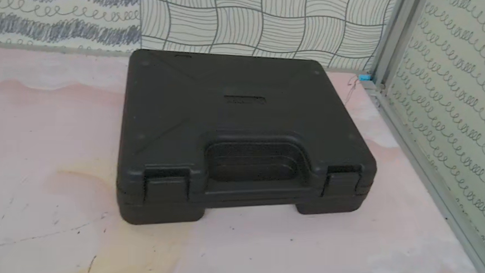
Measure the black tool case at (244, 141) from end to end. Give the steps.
True size ~ 22.7 cm
Endpoints: (121, 136), (367, 146)
Size in the image = sqrt((367 - 121)**2 + (146 - 136)**2) = 246 px
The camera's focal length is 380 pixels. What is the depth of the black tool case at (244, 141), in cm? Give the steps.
Distance = focal length * true size / size in the image = 380 * 22.7 / 246 = 35.1 cm
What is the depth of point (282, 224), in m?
0.360
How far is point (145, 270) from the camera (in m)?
0.300
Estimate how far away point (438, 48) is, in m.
0.547
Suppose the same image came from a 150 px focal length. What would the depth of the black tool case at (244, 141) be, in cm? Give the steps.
Distance = focal length * true size / size in the image = 150 * 22.7 / 246 = 13.8 cm
